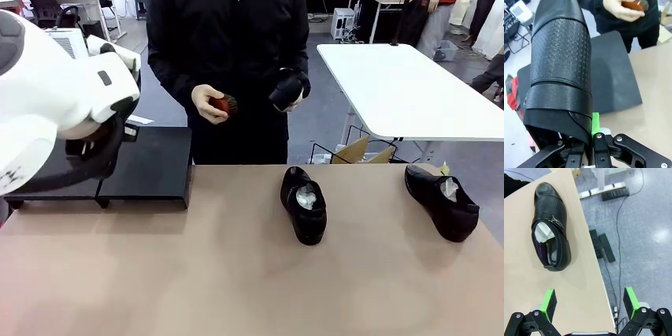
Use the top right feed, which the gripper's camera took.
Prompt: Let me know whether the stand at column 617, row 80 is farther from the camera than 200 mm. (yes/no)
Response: Yes.

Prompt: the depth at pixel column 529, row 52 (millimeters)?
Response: 2176

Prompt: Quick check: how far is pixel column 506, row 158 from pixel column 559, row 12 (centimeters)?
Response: 234.0

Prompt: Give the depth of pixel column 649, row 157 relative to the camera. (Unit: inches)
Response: 2.7

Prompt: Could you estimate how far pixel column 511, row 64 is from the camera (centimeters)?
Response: 227.1

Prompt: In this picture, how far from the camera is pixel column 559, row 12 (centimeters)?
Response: 11.9

